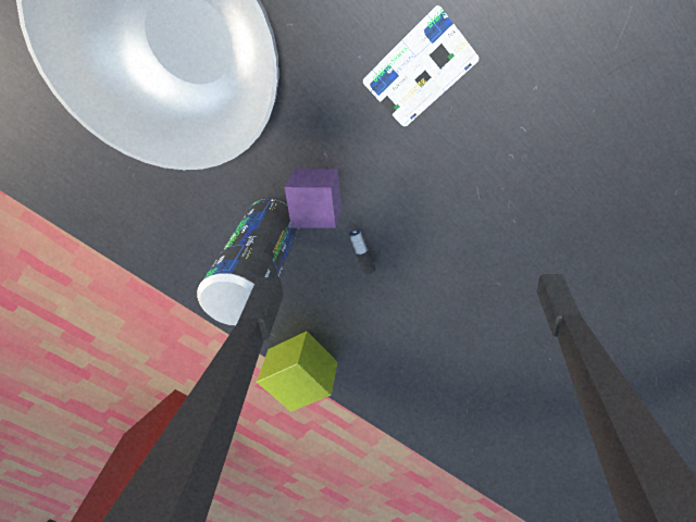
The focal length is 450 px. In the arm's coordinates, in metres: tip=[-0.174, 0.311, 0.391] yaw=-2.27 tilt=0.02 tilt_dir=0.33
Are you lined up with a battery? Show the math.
Battery: at (361, 250)
Spot straight below the gripper: (414, 67)
Offset right in the image: about -0.055 m
Offset up in the image: about -0.176 m
Image right, in the arm's axes = (cos(yaw), sin(yaw)) = (cos(-2.27), sin(-2.27)) = (-0.644, -0.765)
Image up, in the arm's axes = (-sin(yaw), cos(yaw)) = (0.765, -0.644)
Move = offset right * image right + offset up * image up = -0.055 * (-0.644, -0.765) + (-0.176) * (0.765, -0.644) = (-0.099, 0.155) m
New position = tip + move = (-0.174, 0.311) + (-0.099, 0.155) = (-0.273, 0.466) m
Length of the move = sqrt((-0.099)^2 + 0.155^2) = 0.184 m
Lined up (within 0.02 m)? 0.184 >= 0.02, so no
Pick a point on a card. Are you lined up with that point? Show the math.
Card: at (421, 66)
Spot straight below the gripper: (414, 67)
Offset right in the image: about 0.006 m
Offset up in the image: about 0.000 m
Image right, in the arm's axes = (cos(yaw), sin(yaw)) = (cos(-2.27), sin(-2.27)) = (-0.644, -0.765)
Image up, in the arm's axes = (-sin(yaw), cos(yaw)) = (0.765, -0.644)
Move = offset right * image right + offset up * image up = 0.006 * (-0.644, -0.765) + 0.000 * (0.765, -0.644) = (-0.004, -0.005) m
New position = tip + move = (-0.174, 0.311) + (-0.004, -0.005) = (-0.178, 0.306) m
Length of the move = sqrt((-0.004)^2 + (-0.005)^2) = 0.006 m
Lined up (within 0.02 m)? 0.006 < 0.02, so yes
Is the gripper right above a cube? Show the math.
Cube: at (313, 197)
Spot straight below the gripper: (414, 67)
Offset right in the image: about -0.090 m
Offset up in the image: about -0.101 m
Image right, in the arm's axes = (cos(yaw), sin(yaw)) = (cos(-2.27), sin(-2.27)) = (-0.644, -0.765)
Image up, in the arm's axes = (-sin(yaw), cos(yaw)) = (0.765, -0.644)
Move = offset right * image right + offset up * image up = -0.090 * (-0.644, -0.765) + (-0.101) * (0.765, -0.644) = (-0.019, 0.134) m
New position = tip + move = (-0.174, 0.311) + (-0.019, 0.134) = (-0.193, 0.445) m
Length of the move = sqrt((-0.019)^2 + 0.134^2) = 0.135 m
Lined up (within 0.02 m)? 0.135 >= 0.02, so no
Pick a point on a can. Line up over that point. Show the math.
Can: at (247, 260)
Spot straight below the gripper: (414, 67)
Offset right in the image: about -0.133 m
Offset up in the image: about -0.123 m
Image right, in the arm's axes = (cos(yaw), sin(yaw)) = (cos(-2.27), sin(-2.27)) = (-0.644, -0.765)
Image up, in the arm's axes = (-sin(yaw), cos(yaw)) = (0.765, -0.644)
Move = offset right * image right + offset up * image up = -0.133 * (-0.644, -0.765) + (-0.123) * (0.765, -0.644) = (-0.008, 0.181) m
New position = tip + move = (-0.174, 0.311) + (-0.008, 0.181) = (-0.182, 0.492) m
Length of the move = sqrt((-0.008)^2 + 0.181^2) = 0.181 m
Lined up to begin with (within 0.02 m)? 0.181 >= 0.02, so no
